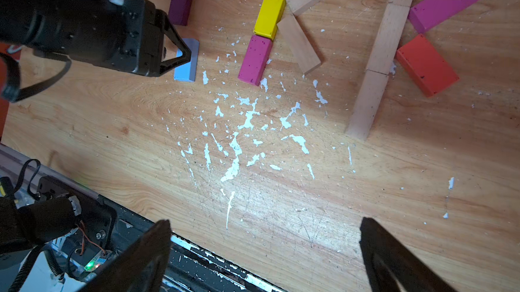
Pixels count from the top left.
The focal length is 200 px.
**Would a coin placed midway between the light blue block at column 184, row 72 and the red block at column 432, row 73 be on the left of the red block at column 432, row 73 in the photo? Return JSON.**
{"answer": "yes"}

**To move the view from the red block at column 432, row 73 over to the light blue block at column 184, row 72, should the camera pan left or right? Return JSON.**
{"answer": "left"}

